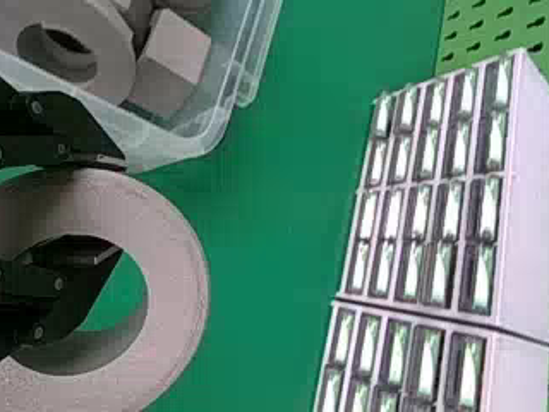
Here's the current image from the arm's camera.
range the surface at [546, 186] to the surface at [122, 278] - 517 mm
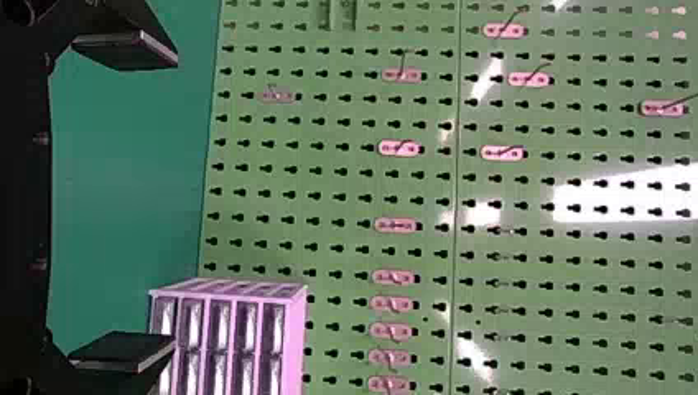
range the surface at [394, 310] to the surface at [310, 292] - 165 mm
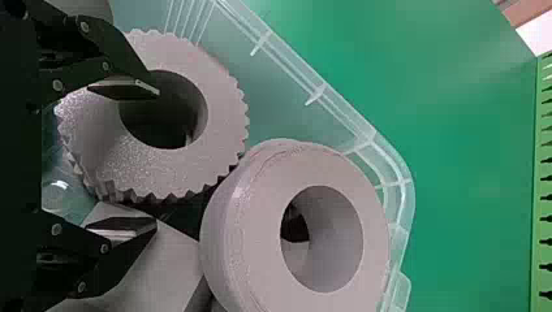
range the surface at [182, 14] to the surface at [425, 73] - 485 mm
